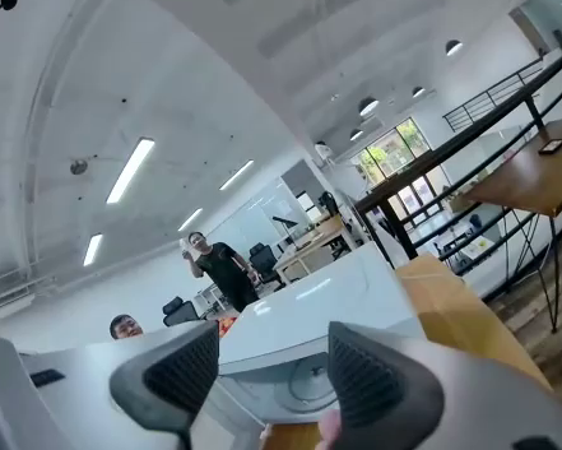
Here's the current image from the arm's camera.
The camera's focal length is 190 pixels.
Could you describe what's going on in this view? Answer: The camera looks out at a tilted angle past two dark gripper pads toward a white boxy object on a wooden surface. Behind it, a person in dark clothes stands with a hand raised near their head, and another person's face peeks over at the left. There are desks and office chairs in the background, a black railing on the right, and long lights on the white ceiling.
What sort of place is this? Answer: A bright, open office-like space
Report the depth value at the spot at (128, 130). (Unit: centimetres) Answer in a sentence. Answer: The camera sees the spot at (128, 130) at a depth of 221 cm.
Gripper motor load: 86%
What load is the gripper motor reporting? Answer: The gripper motor is reporting a load of 86%.
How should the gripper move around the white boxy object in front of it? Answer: Approach it slowly and keep the jaws clear of its hard edges to avoid knocking or scratching it.
